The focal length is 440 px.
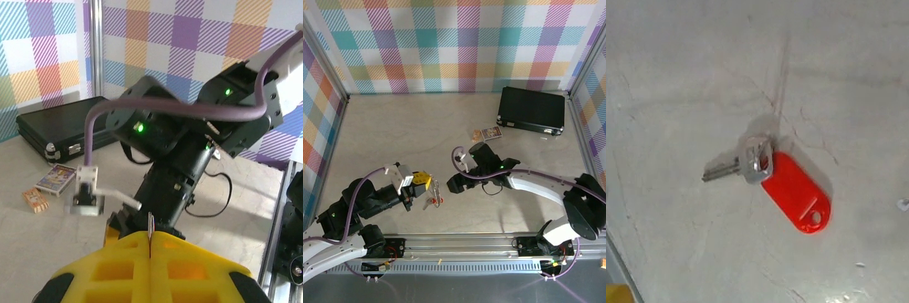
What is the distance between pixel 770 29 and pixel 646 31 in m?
0.11

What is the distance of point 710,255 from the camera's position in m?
0.25

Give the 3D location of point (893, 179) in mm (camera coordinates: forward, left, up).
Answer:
(186, -60, -12)

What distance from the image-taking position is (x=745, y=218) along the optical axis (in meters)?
0.23

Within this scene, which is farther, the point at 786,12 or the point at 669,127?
the point at 669,127

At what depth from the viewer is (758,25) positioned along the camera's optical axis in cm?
24.4

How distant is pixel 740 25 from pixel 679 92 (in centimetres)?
5.9

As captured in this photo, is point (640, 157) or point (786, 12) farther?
point (640, 157)

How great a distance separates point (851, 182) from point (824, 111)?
38 millimetres

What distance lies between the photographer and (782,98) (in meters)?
0.23

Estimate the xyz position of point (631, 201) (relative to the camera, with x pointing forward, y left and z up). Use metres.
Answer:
(0.297, 0.083, -0.033)

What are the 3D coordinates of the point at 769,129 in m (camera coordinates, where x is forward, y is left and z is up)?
(0.232, -0.007, 0.012)

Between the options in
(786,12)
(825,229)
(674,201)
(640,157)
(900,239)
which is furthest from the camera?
(640,157)

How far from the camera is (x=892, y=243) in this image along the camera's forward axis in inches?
7.24

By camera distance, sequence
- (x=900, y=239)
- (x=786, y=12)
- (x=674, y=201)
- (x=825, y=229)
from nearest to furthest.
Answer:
(x=900, y=239) → (x=825, y=229) → (x=786, y=12) → (x=674, y=201)

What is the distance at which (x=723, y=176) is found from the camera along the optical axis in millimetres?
248

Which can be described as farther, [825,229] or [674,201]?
[674,201]

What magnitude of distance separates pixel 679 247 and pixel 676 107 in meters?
0.09

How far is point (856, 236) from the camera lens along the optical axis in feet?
0.64

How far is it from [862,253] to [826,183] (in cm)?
3.7

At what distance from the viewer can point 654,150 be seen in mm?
289

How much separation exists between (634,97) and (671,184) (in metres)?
0.07

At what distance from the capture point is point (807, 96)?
21.9 centimetres
